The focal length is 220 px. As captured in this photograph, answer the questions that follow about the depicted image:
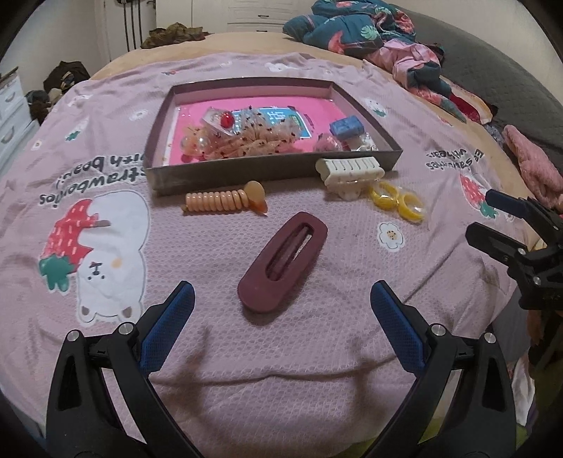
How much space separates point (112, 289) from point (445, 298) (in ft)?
0.989

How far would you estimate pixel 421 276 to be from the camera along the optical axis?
172 millimetres

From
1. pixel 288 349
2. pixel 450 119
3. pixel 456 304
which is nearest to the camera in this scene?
pixel 288 349

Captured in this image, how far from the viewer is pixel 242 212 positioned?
0.650 feet

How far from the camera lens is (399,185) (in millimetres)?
250

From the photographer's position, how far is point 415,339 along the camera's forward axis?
0.062 m

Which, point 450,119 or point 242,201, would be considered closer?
point 242,201

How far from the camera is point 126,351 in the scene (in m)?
0.051

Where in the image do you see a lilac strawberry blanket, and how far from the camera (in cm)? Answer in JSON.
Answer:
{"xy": [211, 352], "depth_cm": 12.3}

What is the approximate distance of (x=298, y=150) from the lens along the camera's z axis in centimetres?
26.1

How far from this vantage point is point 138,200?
19.2 cm

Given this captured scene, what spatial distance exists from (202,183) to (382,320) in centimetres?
19.0

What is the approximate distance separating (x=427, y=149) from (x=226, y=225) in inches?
15.11

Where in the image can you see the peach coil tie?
[225, 201]

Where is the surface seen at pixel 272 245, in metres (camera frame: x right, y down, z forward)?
(-0.006, 0.015, 0.157)

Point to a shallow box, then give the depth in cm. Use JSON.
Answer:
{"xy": [274, 166], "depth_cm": 20.8}

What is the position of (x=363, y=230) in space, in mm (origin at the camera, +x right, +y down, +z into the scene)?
(81, 6, 203)

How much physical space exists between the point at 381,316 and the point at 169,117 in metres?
0.349

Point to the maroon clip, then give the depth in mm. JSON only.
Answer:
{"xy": [283, 261], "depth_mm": 156}

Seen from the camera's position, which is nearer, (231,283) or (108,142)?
(231,283)

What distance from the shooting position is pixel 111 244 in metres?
0.156
